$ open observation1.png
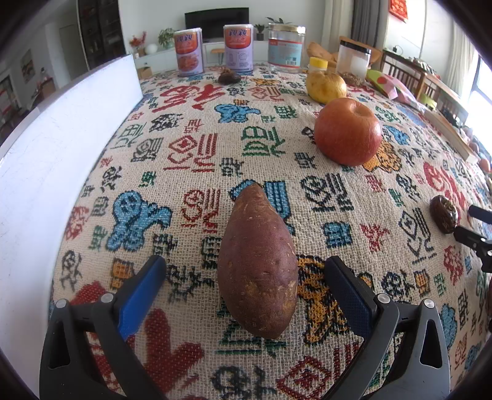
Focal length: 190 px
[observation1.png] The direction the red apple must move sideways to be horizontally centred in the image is left.
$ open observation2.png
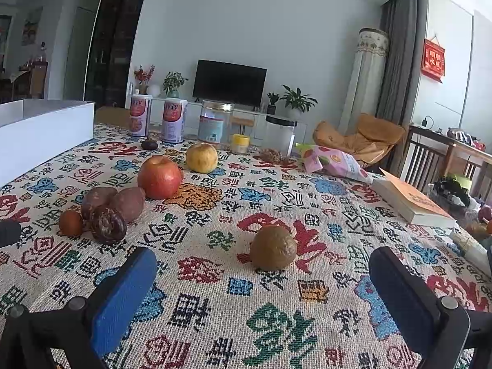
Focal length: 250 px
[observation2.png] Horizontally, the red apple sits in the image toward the left.
